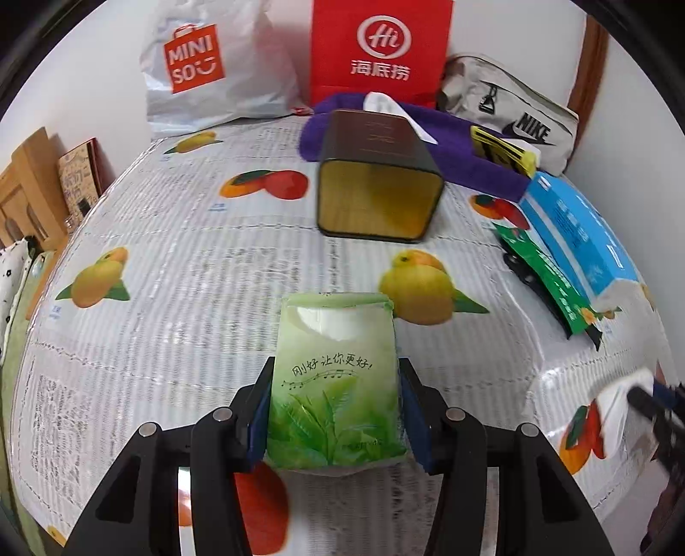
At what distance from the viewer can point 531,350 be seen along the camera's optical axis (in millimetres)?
142

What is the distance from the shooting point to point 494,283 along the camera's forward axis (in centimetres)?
17.4

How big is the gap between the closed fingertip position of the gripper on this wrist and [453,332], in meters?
0.07

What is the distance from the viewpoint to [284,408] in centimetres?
8.9

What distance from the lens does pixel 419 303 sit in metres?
0.16

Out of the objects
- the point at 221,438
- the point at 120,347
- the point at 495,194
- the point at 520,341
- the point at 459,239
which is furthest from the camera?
the point at 495,194

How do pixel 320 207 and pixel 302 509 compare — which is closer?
pixel 302 509

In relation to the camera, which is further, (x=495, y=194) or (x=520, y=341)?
(x=495, y=194)

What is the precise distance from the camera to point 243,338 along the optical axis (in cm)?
13.4

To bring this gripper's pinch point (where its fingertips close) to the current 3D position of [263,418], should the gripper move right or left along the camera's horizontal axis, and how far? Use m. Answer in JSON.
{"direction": "left", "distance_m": 0.026}

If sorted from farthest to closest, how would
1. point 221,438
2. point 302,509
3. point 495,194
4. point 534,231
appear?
point 495,194, point 534,231, point 302,509, point 221,438

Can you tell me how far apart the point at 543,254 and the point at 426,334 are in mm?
159

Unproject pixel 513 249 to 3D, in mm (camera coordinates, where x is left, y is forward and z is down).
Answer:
(-148, 184, -41)

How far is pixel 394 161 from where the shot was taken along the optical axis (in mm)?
139

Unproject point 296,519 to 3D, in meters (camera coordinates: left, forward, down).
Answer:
(0.018, 0.085, 0.098)

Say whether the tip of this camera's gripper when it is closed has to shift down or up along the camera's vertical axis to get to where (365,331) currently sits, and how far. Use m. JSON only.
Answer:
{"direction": "up", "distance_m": 0.021}

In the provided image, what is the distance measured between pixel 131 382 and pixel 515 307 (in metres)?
0.26

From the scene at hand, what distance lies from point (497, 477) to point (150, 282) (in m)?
0.25

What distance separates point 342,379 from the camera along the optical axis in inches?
3.74

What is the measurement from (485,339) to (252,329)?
14.0cm

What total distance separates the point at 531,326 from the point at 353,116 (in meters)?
0.22

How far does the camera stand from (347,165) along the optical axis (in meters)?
0.14

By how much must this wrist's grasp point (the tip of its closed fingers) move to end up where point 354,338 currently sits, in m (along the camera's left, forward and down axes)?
(-0.007, -0.026, -0.018)

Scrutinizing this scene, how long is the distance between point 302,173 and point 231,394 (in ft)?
0.68

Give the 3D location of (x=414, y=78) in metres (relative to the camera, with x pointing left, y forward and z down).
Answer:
(-0.128, 0.315, -0.371)

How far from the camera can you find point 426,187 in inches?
5.85
